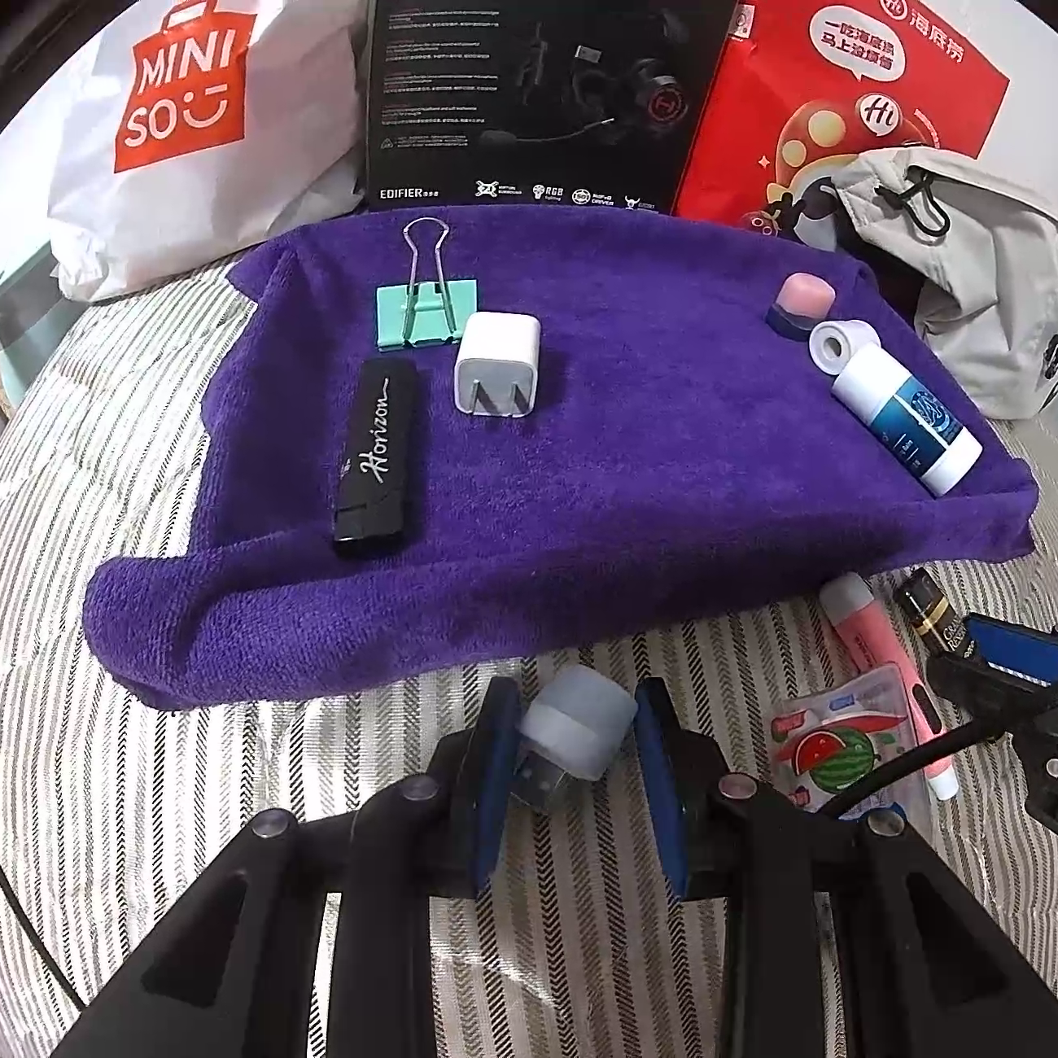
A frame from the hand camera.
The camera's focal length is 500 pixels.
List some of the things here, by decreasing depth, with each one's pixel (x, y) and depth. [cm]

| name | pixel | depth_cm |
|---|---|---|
| white tape roll | [832, 343] | 21.9 |
| pink eraser | [809, 295] | 21.3 |
| mint green binder clip | [413, 314] | 17.5 |
| purple towel | [678, 457] | 17.4 |
| white power adapter | [496, 367] | 15.1 |
| pink marker | [862, 624] | 14.2 |
| black lighter | [371, 498] | 13.3 |
| white power adapter | [578, 723] | 10.6 |

